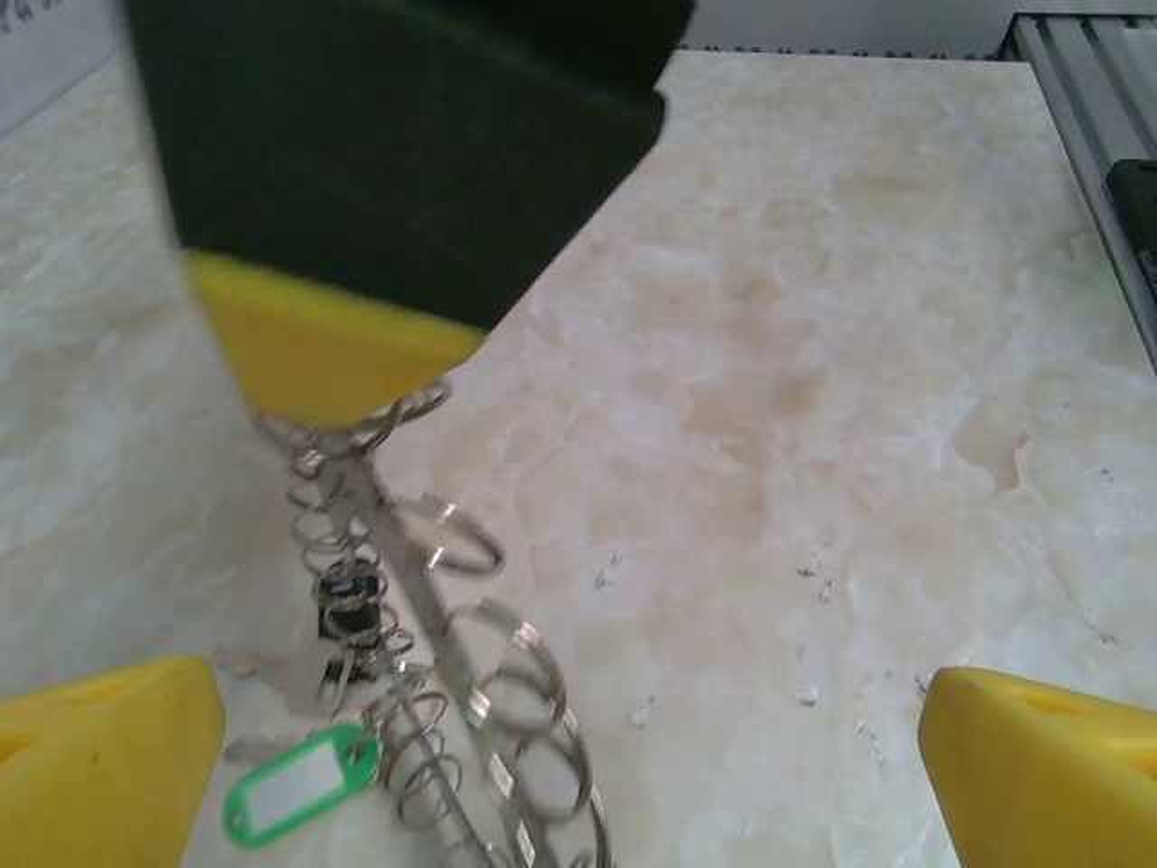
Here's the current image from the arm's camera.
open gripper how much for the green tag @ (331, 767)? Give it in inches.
~0.9 in.
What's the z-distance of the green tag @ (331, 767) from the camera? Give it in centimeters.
~22.4 cm.
